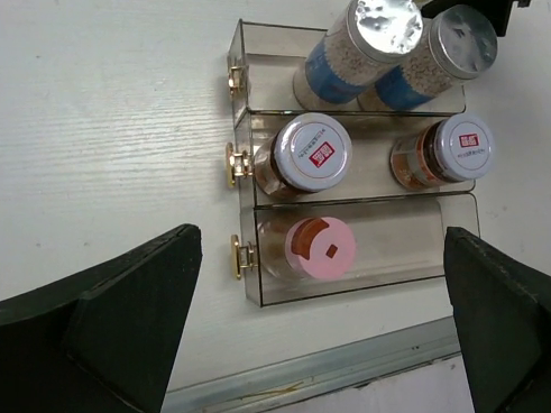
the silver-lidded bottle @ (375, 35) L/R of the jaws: right
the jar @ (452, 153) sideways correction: right by 108 millimeters
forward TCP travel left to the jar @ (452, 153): 190 millimeters
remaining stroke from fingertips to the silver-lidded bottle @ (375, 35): 200 millimeters
